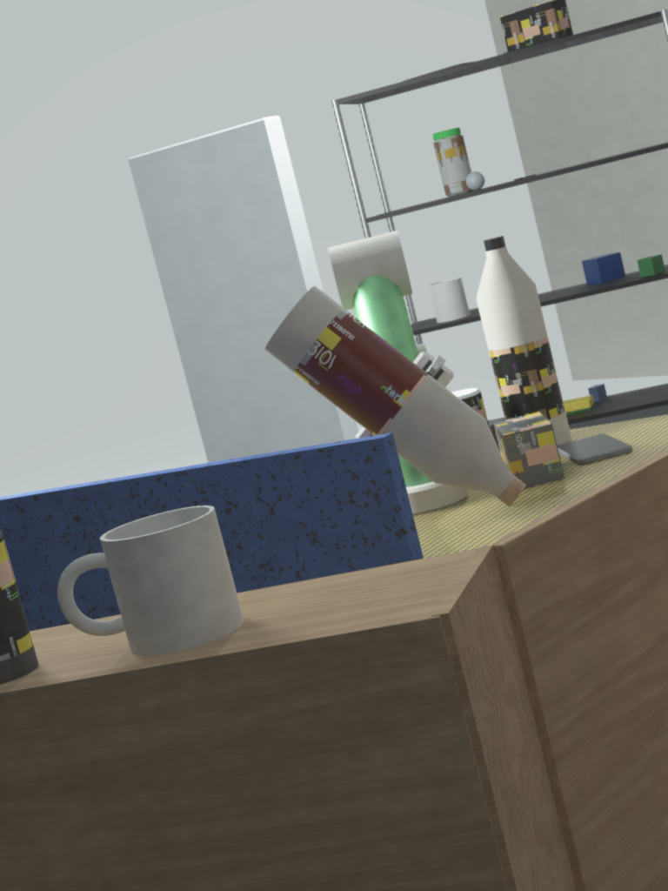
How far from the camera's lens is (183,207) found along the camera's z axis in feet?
13.567

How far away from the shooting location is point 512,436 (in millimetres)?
2163

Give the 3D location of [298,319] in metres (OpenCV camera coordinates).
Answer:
(-0.037, -0.132, 1.771)

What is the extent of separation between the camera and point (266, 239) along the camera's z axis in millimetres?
4037

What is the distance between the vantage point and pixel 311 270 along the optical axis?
13.272ft

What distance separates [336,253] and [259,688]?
46.40 inches

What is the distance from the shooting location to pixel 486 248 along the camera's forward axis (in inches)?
95.51

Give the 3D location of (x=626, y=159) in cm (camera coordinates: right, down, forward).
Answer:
(126.8, -123.7, 727.6)

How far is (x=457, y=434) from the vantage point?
69.56 inches

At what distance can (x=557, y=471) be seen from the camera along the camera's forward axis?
7.118 feet

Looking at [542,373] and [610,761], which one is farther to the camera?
[542,373]

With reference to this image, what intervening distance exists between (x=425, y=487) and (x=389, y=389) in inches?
16.58

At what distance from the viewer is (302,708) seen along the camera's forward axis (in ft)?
3.383

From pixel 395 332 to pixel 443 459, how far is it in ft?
1.196

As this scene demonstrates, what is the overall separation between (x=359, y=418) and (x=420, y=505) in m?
0.402

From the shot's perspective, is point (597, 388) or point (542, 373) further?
point (597, 388)

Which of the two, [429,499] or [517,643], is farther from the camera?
[429,499]

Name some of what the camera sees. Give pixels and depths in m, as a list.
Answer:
- bottle (390,397): 1.768 m
- box (530,449): 2.165 m
